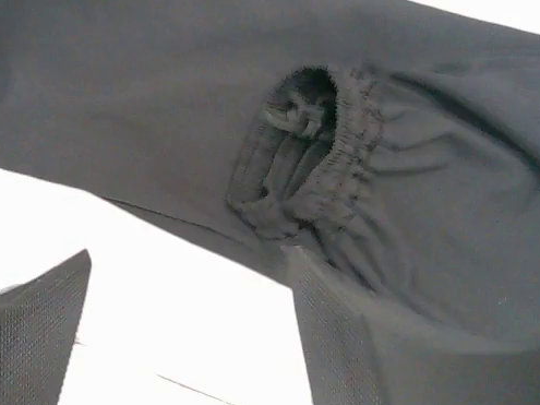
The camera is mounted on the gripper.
Give the horizontal offset in the image from the fingertips to the trousers at (129, 81). Answer in a sentence.
For the fingers to line up with the trousers at (129, 81), the hand should shift 2.4 in to the left.

What advance is still needed to bring the fingertips level with the trousers at (129, 81)? Answer in a sentence.
The gripper's remaining advance to be level with the trousers at (129, 81) is 8.9 in.

